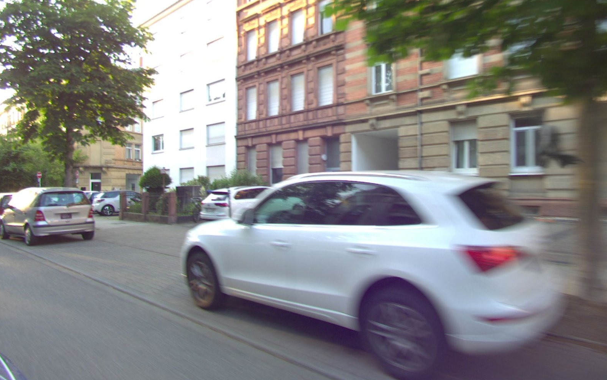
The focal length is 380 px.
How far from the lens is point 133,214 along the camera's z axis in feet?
58.6

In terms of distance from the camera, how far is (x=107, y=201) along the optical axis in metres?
22.4

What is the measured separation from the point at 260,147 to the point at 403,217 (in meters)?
19.5

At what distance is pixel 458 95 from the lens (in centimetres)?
1439

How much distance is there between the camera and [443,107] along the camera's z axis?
14.7 metres

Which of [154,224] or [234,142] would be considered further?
[234,142]

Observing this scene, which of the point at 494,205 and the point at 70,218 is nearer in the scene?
the point at 494,205

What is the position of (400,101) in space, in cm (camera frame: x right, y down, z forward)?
(416, -368, 1618)

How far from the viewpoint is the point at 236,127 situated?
2382cm

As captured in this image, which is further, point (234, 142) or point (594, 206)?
point (234, 142)

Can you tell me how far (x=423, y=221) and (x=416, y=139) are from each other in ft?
44.1

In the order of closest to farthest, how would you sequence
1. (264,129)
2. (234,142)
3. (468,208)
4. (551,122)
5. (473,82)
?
(468,208) → (473,82) → (551,122) → (264,129) → (234,142)

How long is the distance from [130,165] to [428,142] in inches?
1589

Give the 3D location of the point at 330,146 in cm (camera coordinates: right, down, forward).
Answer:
(140, -217, 1962)

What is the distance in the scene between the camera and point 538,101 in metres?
12.6

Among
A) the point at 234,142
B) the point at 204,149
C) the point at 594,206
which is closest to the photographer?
the point at 594,206

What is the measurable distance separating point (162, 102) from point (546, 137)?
26.8 meters

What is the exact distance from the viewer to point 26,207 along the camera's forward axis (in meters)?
10.8

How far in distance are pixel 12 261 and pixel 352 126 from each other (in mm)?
13505

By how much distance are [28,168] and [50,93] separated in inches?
1140

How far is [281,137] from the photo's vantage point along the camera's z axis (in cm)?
2099

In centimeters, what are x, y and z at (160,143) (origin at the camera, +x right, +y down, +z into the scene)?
(-1146, -365, 3066)

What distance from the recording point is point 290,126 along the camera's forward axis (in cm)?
2064
